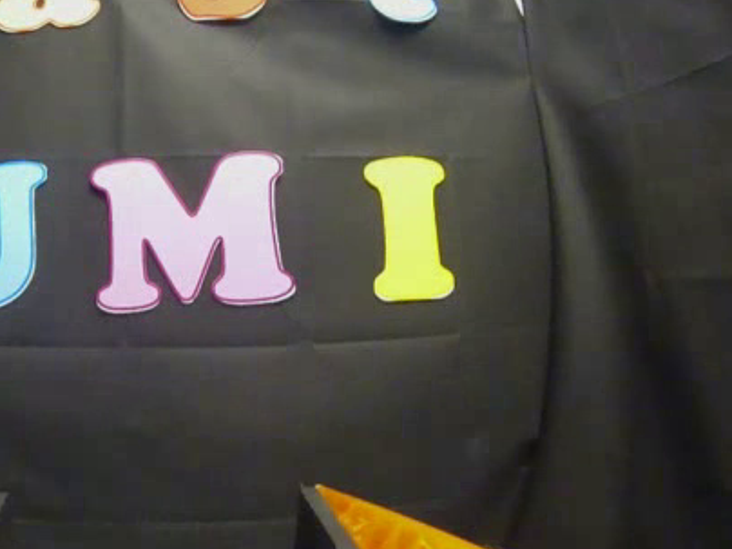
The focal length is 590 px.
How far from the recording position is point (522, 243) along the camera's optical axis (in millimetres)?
1224

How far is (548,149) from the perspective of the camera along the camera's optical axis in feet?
4.320

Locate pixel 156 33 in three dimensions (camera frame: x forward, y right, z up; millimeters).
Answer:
(1197, -445, 639)

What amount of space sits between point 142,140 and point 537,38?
1.085 m

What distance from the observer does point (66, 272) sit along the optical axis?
3.161 ft

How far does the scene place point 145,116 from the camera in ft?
3.643

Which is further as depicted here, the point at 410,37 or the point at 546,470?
the point at 410,37

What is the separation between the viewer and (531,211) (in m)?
1.254

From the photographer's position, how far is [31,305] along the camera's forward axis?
0.931 m

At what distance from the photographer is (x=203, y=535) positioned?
3.153 ft

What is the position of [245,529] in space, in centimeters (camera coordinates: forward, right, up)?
(97.9, -18.3, -53.4)

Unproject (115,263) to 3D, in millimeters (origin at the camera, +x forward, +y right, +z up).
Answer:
(990, -443, 20)

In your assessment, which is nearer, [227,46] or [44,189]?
[44,189]

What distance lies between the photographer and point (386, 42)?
53.46 inches

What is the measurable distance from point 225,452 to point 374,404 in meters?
0.281

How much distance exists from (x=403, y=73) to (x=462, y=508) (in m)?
1.071

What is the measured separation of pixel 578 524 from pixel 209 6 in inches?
60.15

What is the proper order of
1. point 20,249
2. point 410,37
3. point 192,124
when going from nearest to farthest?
point 20,249
point 192,124
point 410,37

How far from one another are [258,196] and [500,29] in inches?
35.73

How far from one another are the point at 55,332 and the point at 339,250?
548 mm

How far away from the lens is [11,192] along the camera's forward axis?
97.7 cm

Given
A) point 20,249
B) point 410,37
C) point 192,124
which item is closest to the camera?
point 20,249

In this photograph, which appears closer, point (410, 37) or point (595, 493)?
point (595, 493)
